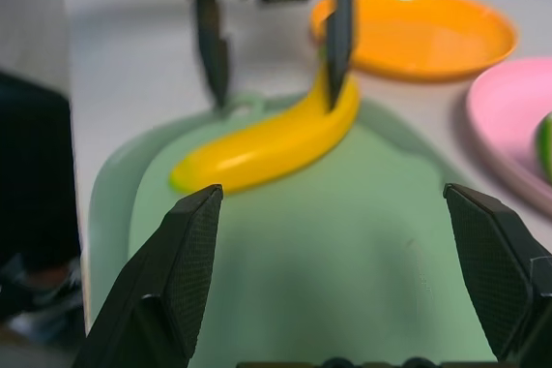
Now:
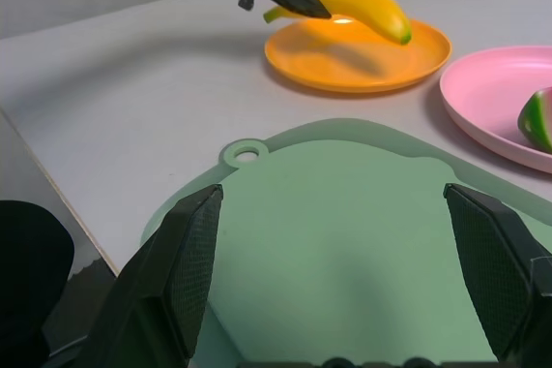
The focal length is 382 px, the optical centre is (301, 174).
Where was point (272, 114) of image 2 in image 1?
[289, 78]
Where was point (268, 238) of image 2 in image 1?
hidden
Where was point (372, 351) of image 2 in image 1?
[248, 328]
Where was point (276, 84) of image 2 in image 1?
[311, 49]
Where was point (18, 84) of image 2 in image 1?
[89, 2]
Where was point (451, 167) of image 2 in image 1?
[441, 176]
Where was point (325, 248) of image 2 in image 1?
[263, 219]
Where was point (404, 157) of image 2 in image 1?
[396, 152]
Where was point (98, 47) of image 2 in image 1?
out of view
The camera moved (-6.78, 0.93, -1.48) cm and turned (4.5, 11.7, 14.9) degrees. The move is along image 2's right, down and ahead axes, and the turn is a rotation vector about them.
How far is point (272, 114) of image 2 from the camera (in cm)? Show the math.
Same point in image 1: (289, 78)
Lens distortion: small
With the camera's turn undone = (289, 78) rotated by (-4.5, -11.7, -14.9) degrees = (190, 123)
Parallax in x = 190 − 272 = -82 px
Pixels from centre = 190 − 301 = -111 px
Depth = (focal length × move right − pixels from centre × move ahead) ÷ parallax = (382 × (-6.78) − (-111) × (-1.48)) ÷ (-82) = (-2589.96 − 164.28) ÷ (-82) = -2754.24 ÷ (-82) = 33.6 cm
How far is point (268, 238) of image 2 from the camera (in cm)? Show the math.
Same point in image 1: hidden, so can't triangulate
Depth by eye ≈ 22.5 cm
